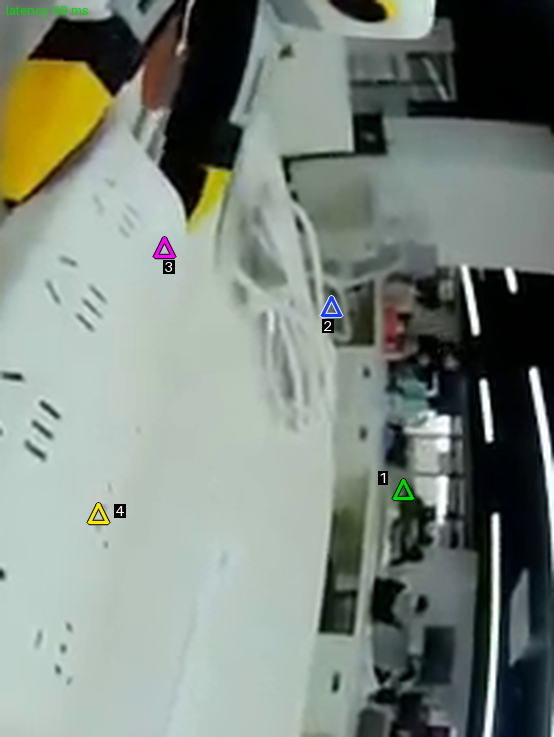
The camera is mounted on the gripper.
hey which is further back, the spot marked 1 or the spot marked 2 spot marked 1
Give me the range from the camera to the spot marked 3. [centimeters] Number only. 21.9
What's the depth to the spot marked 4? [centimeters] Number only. 16.1
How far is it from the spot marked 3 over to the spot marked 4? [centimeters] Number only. 10.7
